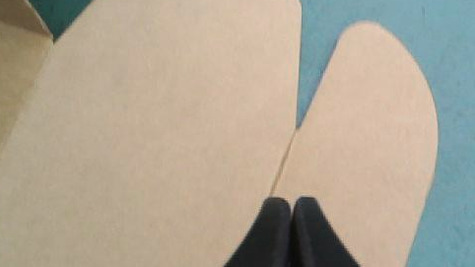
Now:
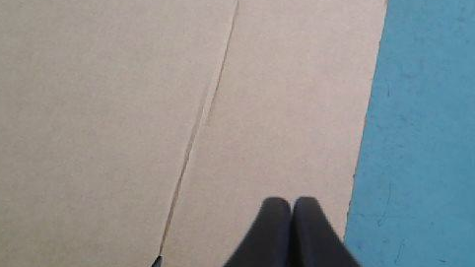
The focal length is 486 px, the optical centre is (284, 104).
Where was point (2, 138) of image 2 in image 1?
out of view
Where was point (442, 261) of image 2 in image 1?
out of view
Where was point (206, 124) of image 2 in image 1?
out of view
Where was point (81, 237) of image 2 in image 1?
out of view
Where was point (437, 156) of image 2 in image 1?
out of view
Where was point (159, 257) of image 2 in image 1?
out of view
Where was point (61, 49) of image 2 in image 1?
out of view
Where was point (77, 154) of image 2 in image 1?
out of view
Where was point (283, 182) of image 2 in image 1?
out of view
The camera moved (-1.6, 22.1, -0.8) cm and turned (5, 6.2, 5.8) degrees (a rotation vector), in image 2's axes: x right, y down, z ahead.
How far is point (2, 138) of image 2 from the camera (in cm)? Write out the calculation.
Match in image 1: out of view, so can't triangulate
Estimated depth ≈ 24.2 cm
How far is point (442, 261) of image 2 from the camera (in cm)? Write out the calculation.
Match in image 1: out of view, so can't triangulate
Estimated depth ≈ 28.7 cm
